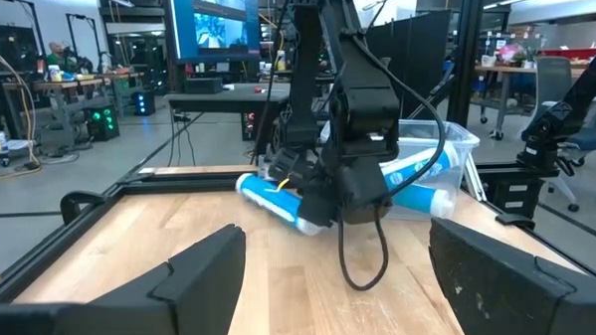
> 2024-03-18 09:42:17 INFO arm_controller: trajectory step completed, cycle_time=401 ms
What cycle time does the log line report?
401 ms
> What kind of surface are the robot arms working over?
A wooden tabletop
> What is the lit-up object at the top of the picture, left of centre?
A monitor screen
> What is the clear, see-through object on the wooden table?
It is a clear plastic bin.
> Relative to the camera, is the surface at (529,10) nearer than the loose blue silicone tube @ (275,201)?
No.
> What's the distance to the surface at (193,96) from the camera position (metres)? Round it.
~1.1 meters.
